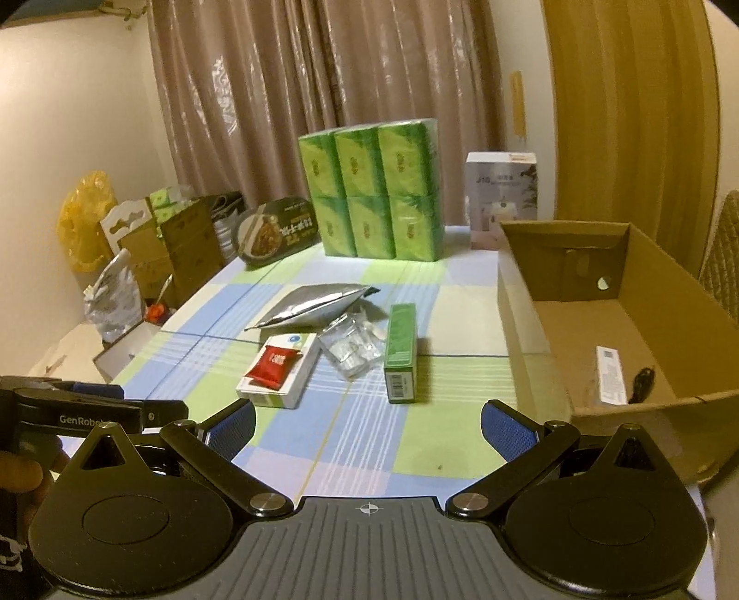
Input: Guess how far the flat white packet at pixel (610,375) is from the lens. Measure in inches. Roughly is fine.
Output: Around 11 in.
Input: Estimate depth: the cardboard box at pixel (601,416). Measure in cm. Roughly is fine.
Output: The depth is 16 cm.
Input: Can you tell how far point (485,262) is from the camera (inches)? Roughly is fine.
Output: Roughly 24 in.
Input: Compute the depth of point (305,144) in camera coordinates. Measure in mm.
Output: Roughly 593 mm.
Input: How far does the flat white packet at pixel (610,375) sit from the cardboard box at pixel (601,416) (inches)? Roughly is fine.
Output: It's about 6 in.
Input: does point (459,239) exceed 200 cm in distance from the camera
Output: No.
